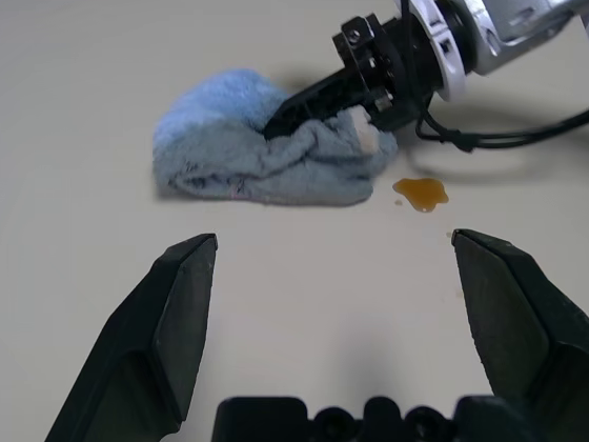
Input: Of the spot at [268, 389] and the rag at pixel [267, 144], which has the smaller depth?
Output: the spot at [268, 389]
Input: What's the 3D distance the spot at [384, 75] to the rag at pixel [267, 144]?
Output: 0.083 m
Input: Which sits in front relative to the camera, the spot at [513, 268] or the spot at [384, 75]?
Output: the spot at [513, 268]
